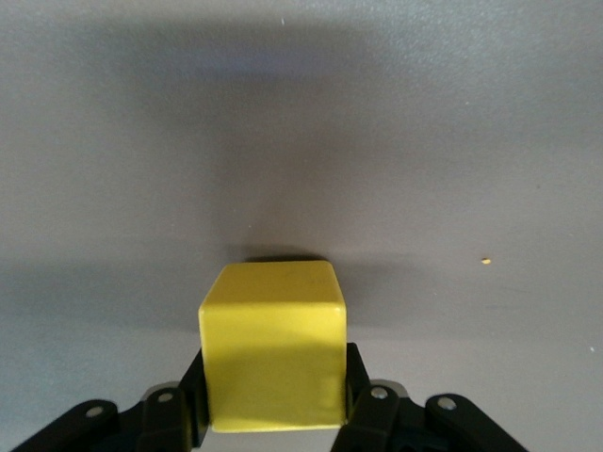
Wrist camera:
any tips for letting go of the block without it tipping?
Make sure it's sitting flat on the surface, then open both fingers slowly and evenly.
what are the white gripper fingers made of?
The fingers are black, not white.
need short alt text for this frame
Yellow block between two black gripper fingers
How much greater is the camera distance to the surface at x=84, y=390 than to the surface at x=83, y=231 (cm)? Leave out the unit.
5.2
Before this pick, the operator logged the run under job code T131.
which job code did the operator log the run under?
T131
